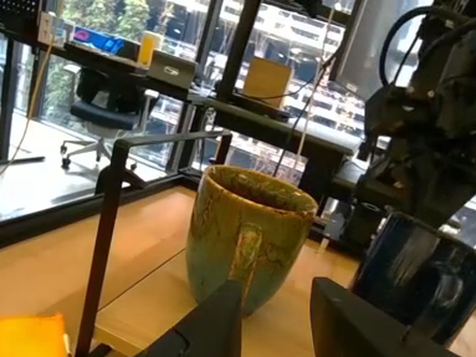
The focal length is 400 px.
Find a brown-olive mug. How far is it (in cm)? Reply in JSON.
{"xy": [247, 236], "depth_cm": 29.2}
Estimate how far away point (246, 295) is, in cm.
32.5
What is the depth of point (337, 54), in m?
0.92
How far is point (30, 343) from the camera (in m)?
0.30
